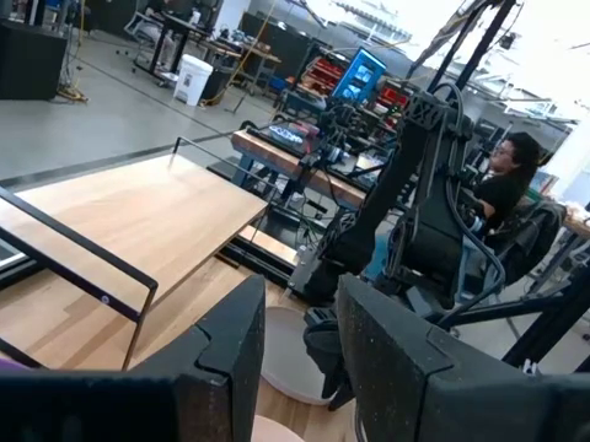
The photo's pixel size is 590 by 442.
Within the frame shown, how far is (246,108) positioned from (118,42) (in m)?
2.196

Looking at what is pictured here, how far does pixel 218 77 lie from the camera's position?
16.613ft

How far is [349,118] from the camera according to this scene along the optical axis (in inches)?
81.35

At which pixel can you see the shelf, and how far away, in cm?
[121,221], 44.3 cm

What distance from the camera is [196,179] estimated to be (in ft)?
2.155

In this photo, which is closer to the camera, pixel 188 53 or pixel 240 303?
pixel 240 303

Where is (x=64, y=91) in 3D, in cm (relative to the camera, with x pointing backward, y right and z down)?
(-372.7, -224.3, -126.3)

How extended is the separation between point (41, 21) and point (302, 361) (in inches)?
175.51

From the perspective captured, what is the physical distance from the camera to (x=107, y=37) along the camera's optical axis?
218.47 inches

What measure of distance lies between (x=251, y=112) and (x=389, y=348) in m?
5.289

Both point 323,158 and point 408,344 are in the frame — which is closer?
point 408,344

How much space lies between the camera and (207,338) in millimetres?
68

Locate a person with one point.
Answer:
[508,166]

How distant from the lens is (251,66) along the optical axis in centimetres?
512.8

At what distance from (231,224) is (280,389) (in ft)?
0.780

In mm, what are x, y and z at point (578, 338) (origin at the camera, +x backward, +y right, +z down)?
(-3869, 2659, 1105)

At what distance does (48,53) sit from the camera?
331.3 centimetres

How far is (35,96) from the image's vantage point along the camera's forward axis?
133.38 inches

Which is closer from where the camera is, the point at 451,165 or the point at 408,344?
the point at 408,344
